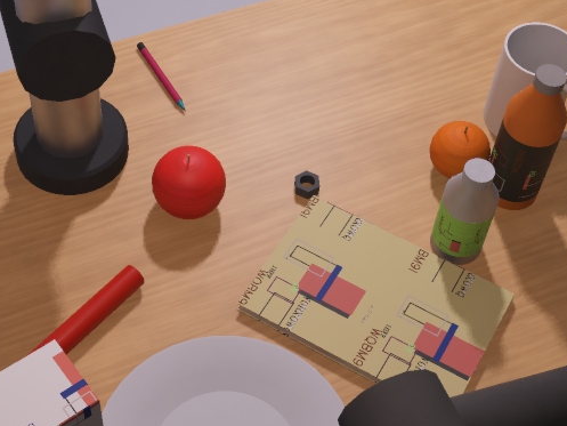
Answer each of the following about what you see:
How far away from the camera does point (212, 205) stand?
1.135m

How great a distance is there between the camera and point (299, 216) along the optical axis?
3.818 feet

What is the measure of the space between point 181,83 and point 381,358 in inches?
16.47

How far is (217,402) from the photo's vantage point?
1.040 m

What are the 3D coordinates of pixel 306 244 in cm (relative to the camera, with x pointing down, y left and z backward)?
(3.3, -2.4, -114.3)

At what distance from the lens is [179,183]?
111.4cm

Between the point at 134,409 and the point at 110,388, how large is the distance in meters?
0.039

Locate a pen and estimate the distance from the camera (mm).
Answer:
[161,75], 1275 mm

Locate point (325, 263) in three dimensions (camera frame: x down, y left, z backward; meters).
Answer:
(0.051, -0.043, -1.131)

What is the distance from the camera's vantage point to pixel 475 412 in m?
0.556

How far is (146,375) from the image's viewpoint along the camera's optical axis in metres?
1.037

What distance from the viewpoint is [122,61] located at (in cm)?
129.7

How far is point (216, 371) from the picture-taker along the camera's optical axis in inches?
41.45

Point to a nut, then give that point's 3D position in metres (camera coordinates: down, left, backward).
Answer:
[309,179], at (-0.036, -0.029, -1.201)
